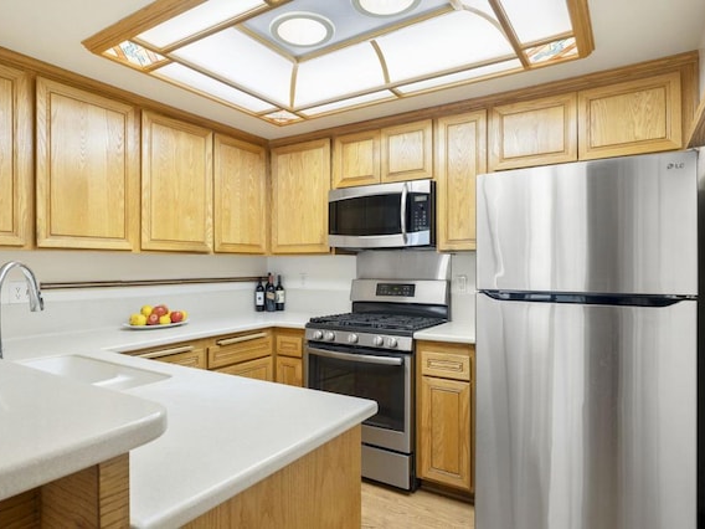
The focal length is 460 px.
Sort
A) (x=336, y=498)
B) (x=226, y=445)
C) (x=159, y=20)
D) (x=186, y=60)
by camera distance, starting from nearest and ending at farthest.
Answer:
1. (x=226, y=445)
2. (x=336, y=498)
3. (x=159, y=20)
4. (x=186, y=60)

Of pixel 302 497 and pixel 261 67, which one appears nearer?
pixel 302 497

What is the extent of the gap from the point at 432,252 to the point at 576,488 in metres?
1.62

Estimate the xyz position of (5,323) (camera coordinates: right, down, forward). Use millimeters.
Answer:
(-1754, 298, 2248)

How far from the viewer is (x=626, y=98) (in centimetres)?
226

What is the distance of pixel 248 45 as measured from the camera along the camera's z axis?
6.87 ft

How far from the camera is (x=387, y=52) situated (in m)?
2.14

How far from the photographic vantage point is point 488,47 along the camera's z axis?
2.03m

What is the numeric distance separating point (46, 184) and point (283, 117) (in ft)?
4.48

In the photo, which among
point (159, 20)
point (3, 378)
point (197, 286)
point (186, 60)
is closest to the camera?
point (3, 378)

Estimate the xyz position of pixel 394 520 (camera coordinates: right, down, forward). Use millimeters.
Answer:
(204, 1271, 2265)

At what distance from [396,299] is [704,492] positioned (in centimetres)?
181

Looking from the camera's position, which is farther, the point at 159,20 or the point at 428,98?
the point at 428,98

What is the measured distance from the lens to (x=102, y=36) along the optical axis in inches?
73.6

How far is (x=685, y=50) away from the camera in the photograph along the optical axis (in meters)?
2.08

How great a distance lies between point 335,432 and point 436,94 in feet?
6.90

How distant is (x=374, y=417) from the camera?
8.67ft

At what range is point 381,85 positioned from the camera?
235 centimetres

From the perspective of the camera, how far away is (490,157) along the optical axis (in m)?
2.60

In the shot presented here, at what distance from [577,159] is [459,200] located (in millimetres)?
633

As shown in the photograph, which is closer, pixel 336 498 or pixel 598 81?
pixel 336 498

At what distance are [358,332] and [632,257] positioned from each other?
143cm

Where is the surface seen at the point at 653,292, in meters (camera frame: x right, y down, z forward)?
(1.09, 0.10, 1.69)
